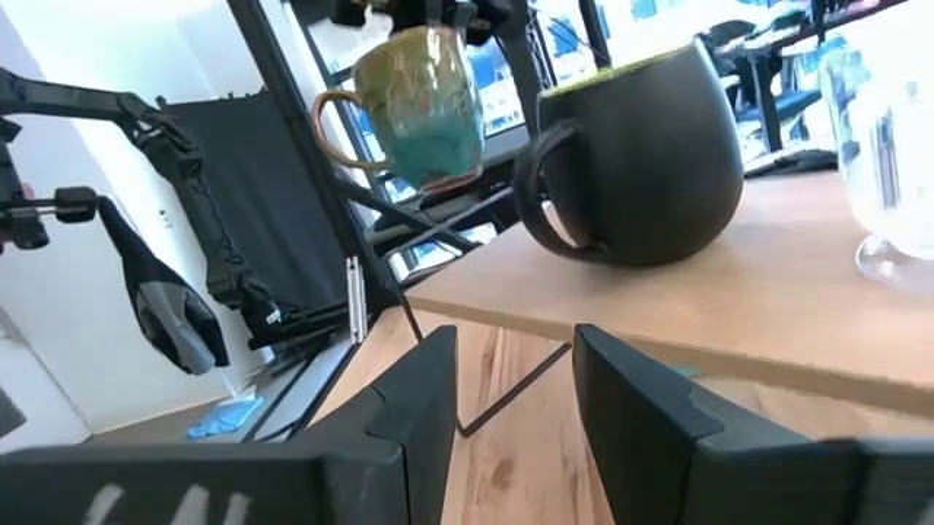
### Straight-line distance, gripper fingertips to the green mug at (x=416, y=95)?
30.1 centimetres away.

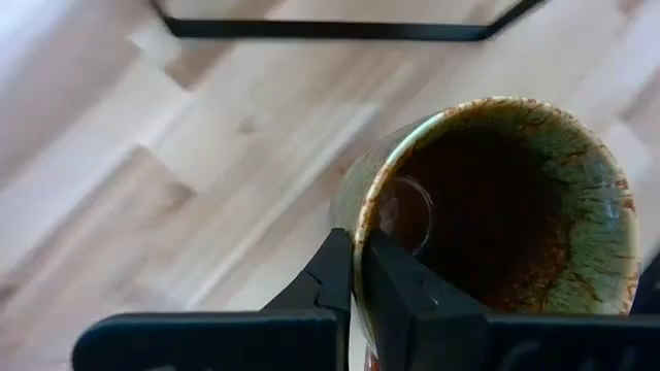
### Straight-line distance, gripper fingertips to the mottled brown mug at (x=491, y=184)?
8.3 centimetres away.

